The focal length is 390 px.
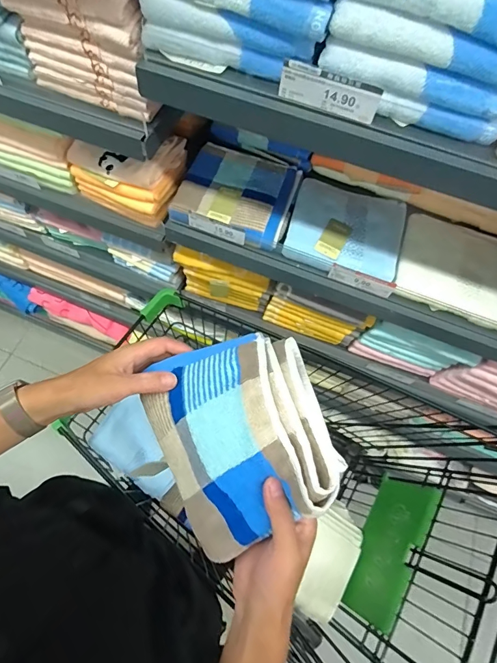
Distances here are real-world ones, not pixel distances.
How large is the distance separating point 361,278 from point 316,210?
0.15 m

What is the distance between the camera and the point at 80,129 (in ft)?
1.82

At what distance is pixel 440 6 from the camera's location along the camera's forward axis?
1.027 ft

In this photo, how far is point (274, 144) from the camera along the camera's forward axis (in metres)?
0.73

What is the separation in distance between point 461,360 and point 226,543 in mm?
574

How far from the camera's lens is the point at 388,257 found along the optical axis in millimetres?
643

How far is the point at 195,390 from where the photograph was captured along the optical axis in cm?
37.5

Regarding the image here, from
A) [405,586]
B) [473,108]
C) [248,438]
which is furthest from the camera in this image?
[405,586]

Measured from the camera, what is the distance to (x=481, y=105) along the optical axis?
362mm

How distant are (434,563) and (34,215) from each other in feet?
3.58

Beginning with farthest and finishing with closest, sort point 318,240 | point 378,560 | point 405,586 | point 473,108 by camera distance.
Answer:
point 378,560 → point 405,586 → point 318,240 → point 473,108

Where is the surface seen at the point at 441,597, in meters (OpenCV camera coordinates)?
(0.304, 0.419, 0.648)

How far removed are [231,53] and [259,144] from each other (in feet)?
1.13

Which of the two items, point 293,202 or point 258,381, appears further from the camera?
point 293,202

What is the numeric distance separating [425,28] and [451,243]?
0.40 metres

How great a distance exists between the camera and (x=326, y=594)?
799mm

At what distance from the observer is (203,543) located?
0.36 metres

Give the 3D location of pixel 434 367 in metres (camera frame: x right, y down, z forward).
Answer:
(0.392, 0.074, 0.843)

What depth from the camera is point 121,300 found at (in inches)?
46.83

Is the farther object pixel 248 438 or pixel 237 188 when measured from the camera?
pixel 237 188

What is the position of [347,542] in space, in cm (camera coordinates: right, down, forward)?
(20.2, 42.8, 82.5)

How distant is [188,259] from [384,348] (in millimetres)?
444

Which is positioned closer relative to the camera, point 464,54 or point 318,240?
point 464,54
